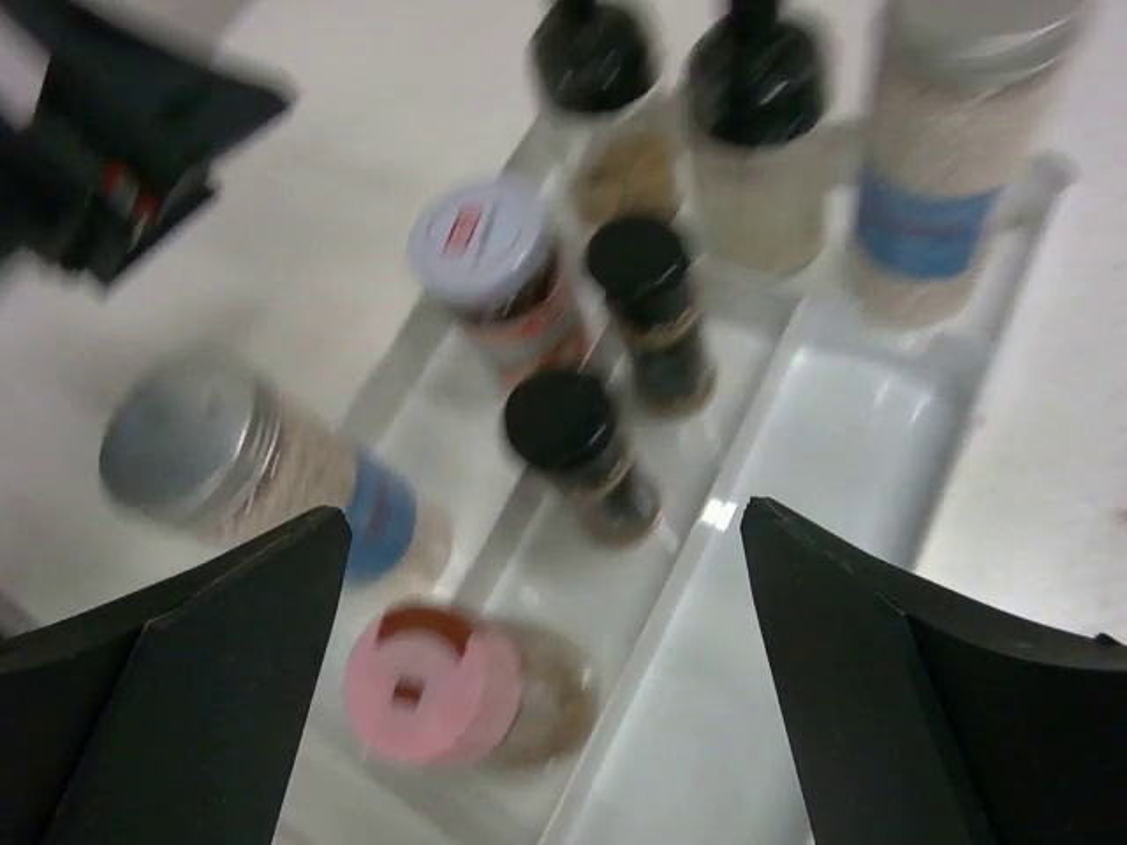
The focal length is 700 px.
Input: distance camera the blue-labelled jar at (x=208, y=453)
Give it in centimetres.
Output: 21.2 cm
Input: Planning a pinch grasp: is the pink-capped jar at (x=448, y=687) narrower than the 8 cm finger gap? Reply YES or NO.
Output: YES
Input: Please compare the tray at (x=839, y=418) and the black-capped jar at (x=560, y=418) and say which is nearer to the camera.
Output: The black-capped jar
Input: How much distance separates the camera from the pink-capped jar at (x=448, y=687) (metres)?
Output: 0.203 m
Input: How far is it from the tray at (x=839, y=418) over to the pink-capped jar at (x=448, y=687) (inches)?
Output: 8.3 in
